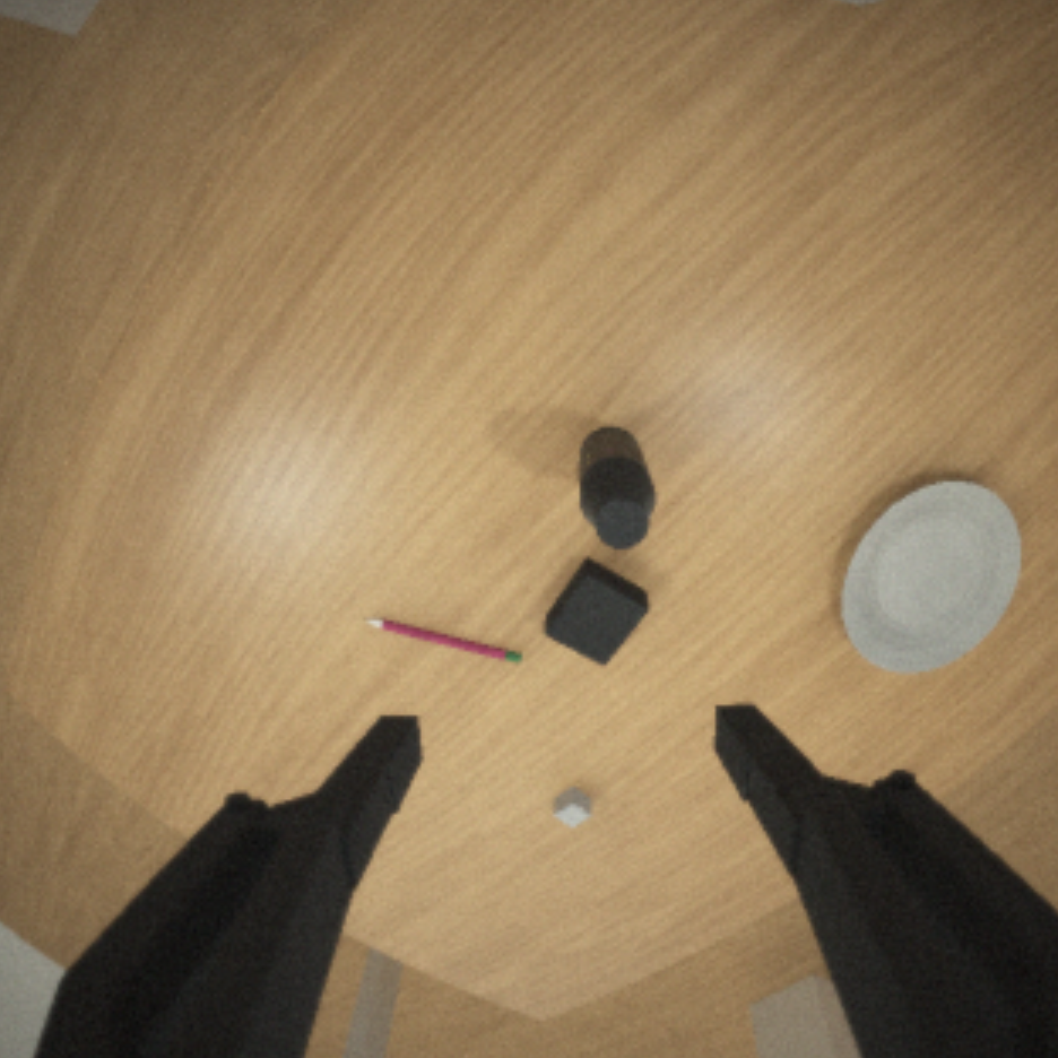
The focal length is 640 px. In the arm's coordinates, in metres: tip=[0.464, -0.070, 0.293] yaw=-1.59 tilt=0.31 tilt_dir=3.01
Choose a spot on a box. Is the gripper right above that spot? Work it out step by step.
Box: pixel (595, 612)
Where the gripper would land: (575, 409)
Error right in the image: about 0.014 m
Error up in the image: about -0.154 m
Image right, in the arm's axes = (cos(yaw), sin(yaw)) = (cos(-1.59), sin(-1.59)) = (-0.019, -1.000)
Image up, in the arm's axes = (-sin(yaw), cos(yaw)) = (1.000, -0.019)
Move = error right * image right + error up * image up = 0.014 * (-0.019, -1.000) + (-0.154) * (1.000, -0.019) = (-0.154, -0.011) m
Target = tip + move = (0.464, -0.070) + (-0.154, -0.011) = (0.310, -0.081) m
Distance to move = sqrt((-0.154)^2 + (-0.011)^2) = 0.154 m
Lined up (within 0.02 m)? 0.154 >= 0.02, so no
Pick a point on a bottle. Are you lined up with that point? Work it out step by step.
Bottle: pixel (615, 486)
Where the gripper would land: (575, 409)
Error right in the image: about 0.023 m
Error up in the image: about -0.022 m
Image right, in the arm's axes = (cos(yaw), sin(yaw)) = (cos(-1.59), sin(-1.59)) = (-0.019, -1.000)
Image up, in the arm's axes = (-sin(yaw), cos(yaw)) = (1.000, -0.019)
Move = error right * image right + error up * image up = 0.023 * (-0.019, -1.000) + (-0.022) * (1.000, -0.019) = (-0.022, -0.023) m
Target = tip + move = (0.464, -0.070) + (-0.022, -0.023) = (0.442, -0.093) m
Distance to move = sqrt((-0.022)^2 + (-0.023)^2) = 0.032 m
Lined up (within 0.02 m)? 0.032 >= 0.02, so no
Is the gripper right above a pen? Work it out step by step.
Pen: pixel (445, 639)
Where the gripper would land: (575, 409)
Error right in the image: about -0.115 m
Error up in the image: about -0.193 m
Image right, in the arm's axes = (cos(yaw), sin(yaw)) = (cos(-1.59), sin(-1.59)) = (-0.019, -1.000)
Image up, in the arm's axes = (-sin(yaw), cos(yaw)) = (1.000, -0.019)
Move = error right * image right + error up * image up = -0.115 * (-0.019, -1.000) + (-0.193) * (1.000, -0.019) = (-0.191, 0.119) m
Target = tip + move = (0.464, -0.070) + (-0.191, 0.119) = (0.273, 0.049) m
Distance to move = sqrt((-0.191)^2 + 0.119^2) = 0.225 m
Lined up (within 0.02 m)? 0.225 >= 0.02, so no
